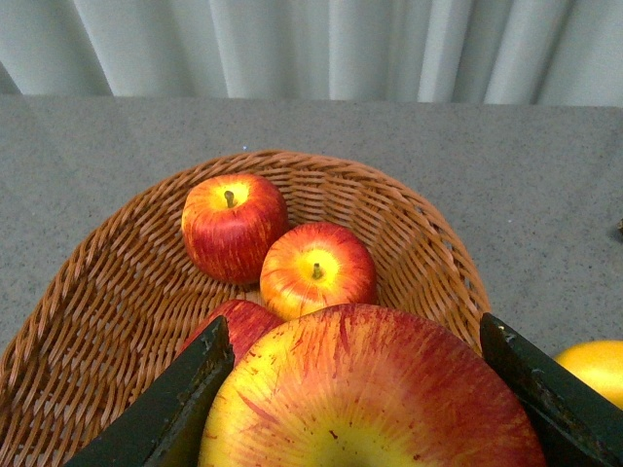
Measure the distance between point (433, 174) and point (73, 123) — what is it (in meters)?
0.439

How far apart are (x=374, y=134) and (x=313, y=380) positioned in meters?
0.392

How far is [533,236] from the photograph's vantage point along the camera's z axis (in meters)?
0.315

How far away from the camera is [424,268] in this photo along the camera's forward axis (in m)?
0.234

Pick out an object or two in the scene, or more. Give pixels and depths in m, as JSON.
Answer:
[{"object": "red apple", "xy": [371, 398], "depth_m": 0.069}]

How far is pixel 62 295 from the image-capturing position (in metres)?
0.216

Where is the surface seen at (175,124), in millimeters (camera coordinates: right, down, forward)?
(-164, -140, 468)

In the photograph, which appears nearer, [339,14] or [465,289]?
[465,289]

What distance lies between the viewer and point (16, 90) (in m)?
0.568

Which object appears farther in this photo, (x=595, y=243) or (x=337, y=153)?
(x=337, y=153)

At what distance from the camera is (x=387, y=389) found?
0.069m

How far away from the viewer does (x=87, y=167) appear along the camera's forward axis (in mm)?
412

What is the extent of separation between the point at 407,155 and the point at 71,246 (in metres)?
0.326

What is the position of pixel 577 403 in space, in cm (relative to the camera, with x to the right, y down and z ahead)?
(4.7, 2.9, 6.9)

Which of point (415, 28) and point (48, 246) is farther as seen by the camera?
point (415, 28)

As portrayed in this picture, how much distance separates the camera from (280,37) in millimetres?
471

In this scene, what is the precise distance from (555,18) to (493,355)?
460 mm

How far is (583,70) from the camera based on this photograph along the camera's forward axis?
442 millimetres
